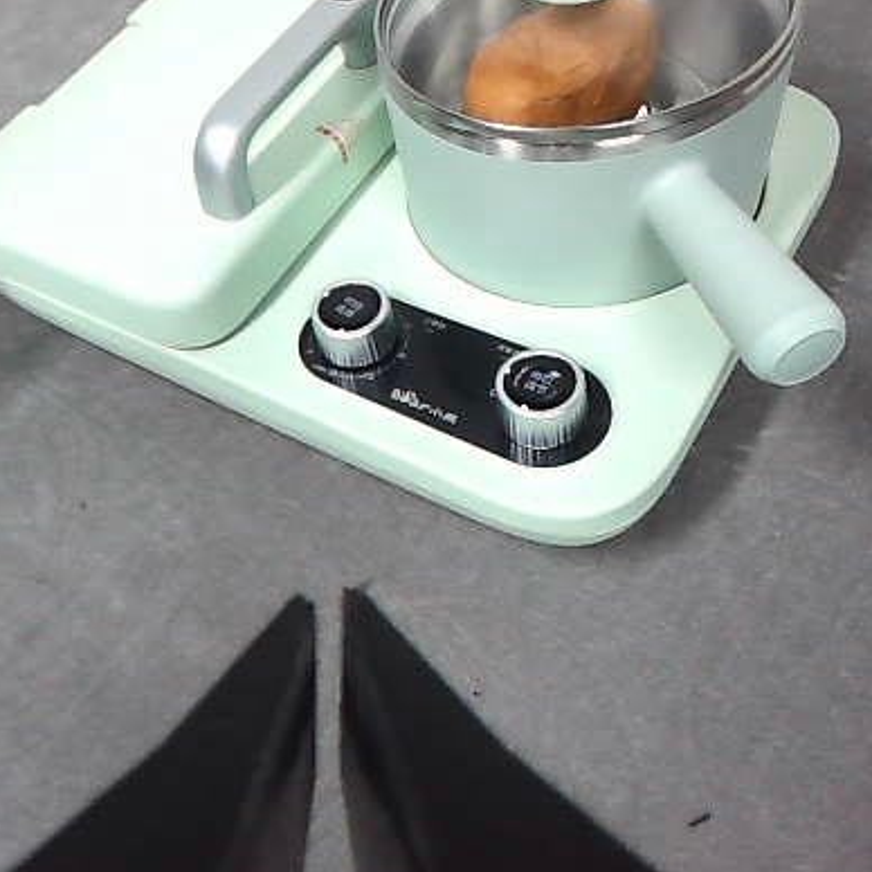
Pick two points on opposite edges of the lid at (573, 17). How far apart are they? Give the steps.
Physical span ≈ 15.3 cm
Opposite edges: (378, 17), (798, 17)
Span in the image = 798 - 378 = 420 px
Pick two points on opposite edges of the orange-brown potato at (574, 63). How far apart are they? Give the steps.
Physical span ≈ 7.2 cm
Opposite edges: (466, 82), (654, 50)
Span in the image = sqrt((654 - 466)^2 + (82 - 50)^2) = 191 px
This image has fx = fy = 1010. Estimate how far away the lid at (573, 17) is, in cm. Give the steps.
Depth = focal length * physical span / span in the image = 1010 * 15.3 / 420 = 36.8 cm
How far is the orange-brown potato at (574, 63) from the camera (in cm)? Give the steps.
Depth = focal length * physical span / span in the image = 1010 * 7.2 / 191 = 38.1 cm
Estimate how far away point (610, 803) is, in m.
0.351
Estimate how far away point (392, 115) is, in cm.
40.3
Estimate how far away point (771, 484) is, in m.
0.410
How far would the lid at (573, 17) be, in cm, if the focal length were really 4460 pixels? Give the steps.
Depth = focal length * physical span / span in the image = 4460 * 15.3 / 420 = 162.5 cm
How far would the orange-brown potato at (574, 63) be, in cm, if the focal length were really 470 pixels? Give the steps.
Depth = focal length * physical span / span in the image = 470 * 7.2 / 191 = 17.7 cm
